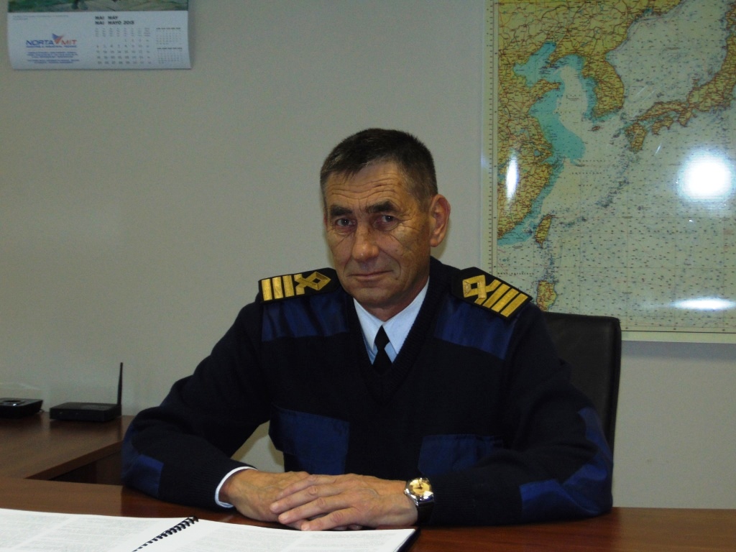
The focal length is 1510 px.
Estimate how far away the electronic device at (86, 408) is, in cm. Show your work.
Opposite edges: (50, 418), (123, 371)
True span ≈ 17.3 cm
Span in the image = √((123 - 50)² + (418 - 371)²) = 87 px
Distance from the camera = focal length · true span / span in the image = 1510 · 17.3 / 87 = 300.3 cm
